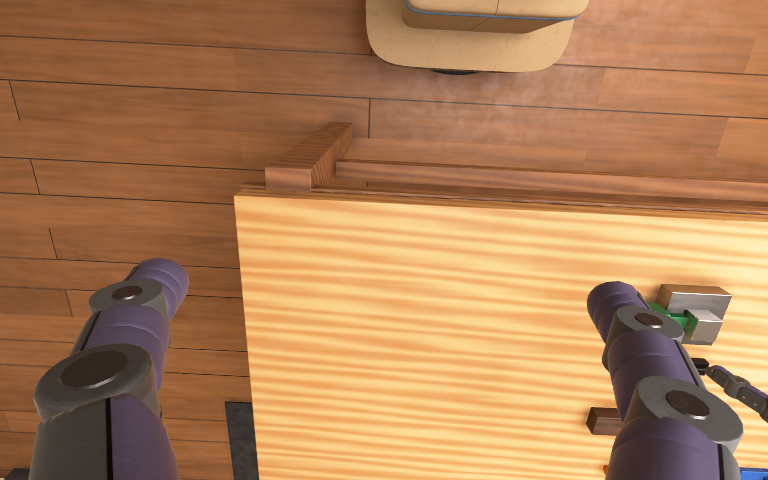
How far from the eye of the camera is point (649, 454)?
0.07 meters

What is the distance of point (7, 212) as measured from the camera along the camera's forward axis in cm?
139.2

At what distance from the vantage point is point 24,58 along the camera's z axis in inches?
47.75

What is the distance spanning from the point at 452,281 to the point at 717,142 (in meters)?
1.20

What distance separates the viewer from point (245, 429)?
172.3 centimetres

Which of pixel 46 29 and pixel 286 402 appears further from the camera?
pixel 46 29

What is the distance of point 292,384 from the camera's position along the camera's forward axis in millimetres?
703

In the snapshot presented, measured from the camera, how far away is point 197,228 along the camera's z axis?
140.3 centimetres

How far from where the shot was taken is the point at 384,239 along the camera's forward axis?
602 mm

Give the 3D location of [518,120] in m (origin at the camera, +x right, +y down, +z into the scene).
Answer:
(0.416, -0.370, 1.256)

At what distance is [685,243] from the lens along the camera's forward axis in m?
0.60

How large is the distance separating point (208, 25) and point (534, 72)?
0.96 m

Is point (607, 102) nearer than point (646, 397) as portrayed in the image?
No

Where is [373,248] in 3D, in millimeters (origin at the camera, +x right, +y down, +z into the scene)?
(-16, 13, 608)

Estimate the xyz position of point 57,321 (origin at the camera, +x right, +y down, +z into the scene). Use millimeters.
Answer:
(-1247, 311, 1551)

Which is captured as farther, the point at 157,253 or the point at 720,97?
the point at 157,253

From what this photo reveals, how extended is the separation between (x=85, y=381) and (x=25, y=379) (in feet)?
7.16

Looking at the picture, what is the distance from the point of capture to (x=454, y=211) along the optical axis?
58.5 centimetres

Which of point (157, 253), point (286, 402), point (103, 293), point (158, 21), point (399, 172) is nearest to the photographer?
point (103, 293)

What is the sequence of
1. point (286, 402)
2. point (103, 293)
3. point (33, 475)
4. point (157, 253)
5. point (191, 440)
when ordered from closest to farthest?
point (33, 475) < point (103, 293) < point (286, 402) < point (157, 253) < point (191, 440)

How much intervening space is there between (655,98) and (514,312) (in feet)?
3.30

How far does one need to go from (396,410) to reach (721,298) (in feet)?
1.76

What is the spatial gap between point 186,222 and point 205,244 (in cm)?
9.7
